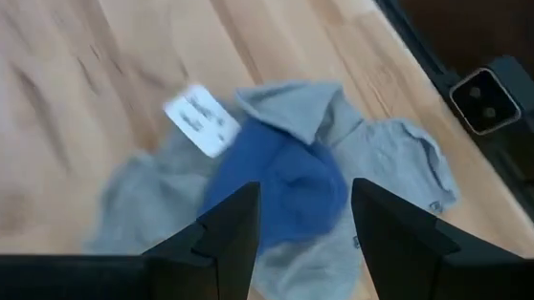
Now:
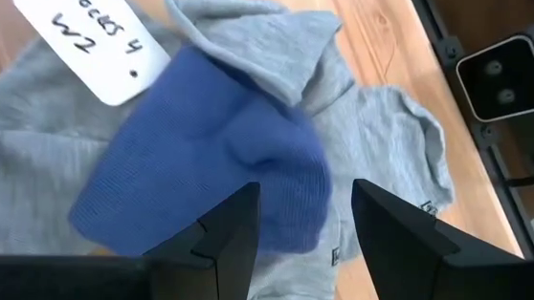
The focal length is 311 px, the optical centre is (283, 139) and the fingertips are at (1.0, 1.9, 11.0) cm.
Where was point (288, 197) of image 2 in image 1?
[312, 200]
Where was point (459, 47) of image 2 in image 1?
[456, 77]
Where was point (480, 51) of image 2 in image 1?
[462, 81]
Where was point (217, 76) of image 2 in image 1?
[267, 133]
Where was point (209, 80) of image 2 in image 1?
[262, 136]
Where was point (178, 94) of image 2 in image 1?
[245, 146]
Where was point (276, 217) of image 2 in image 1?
[305, 217]
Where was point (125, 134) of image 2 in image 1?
[219, 173]
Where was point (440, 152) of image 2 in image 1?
[438, 163]
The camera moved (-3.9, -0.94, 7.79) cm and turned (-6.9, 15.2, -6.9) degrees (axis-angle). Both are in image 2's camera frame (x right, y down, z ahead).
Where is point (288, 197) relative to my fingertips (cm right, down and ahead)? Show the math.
Match in image 1: (312, 200)
Lens distortion: small
Without the rotation = (312, 200) rotated by (6.9, -15.2, 6.9) degrees = (224, 160)
Disparity in x = 224 - 288 = -64 px
Pixels from centre = 224 - 283 = -59 px
Depth = (focal length * move right - pixels from centre * move ahead) / disparity = (311 * (-3.9) - (-59) * 7.79) / (-64) = (-1212.9 - (-459.61)) / (-64) = -753.29 / (-64) = 11.8 cm
Right of the camera = (x - centre x) * depth / focal length = (288 - 283) * 11.8 / 311 = 0.2 cm
Down from the camera = (y - centre y) * depth / focal length = (197 - 139) * 11.8 / 311 = 2.2 cm
From the fingertips = (right, down, depth) - fingertips = (0.2, 2.2, 11.8) - (1.0, 1.9, 11.0) = (-0.8, 0.3, 0.8) cm
Between the fingers? maybe
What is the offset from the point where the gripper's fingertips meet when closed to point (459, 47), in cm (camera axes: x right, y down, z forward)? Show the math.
Match in image 1: (456, 77)
Lens distortion: small
Without the rotation = (456, 77) rotated by (6.9, -15.2, 6.9) degrees = (371, 61)
Disparity in x = 371 - 459 = -88 px
Pixels from centre = 371 - 283 = 88 px
Depth = (focal length * move right - pixels from centre * move ahead) / disparity = (311 * (-3.9) - 88 * 7.79) / (-88) = (-1212.9 - 685.52) / (-88) = -1898.42 / (-88) = 21.6 cm
Right of the camera: about 12.4 cm
Down from the camera: about -6.5 cm
From the fingertips = (right, down, depth) - fingertips = (12.4, -6.5, 21.6) - (1.0, 1.9, 11.0) = (11.4, -8.4, 10.6) cm
Between the fingers? no
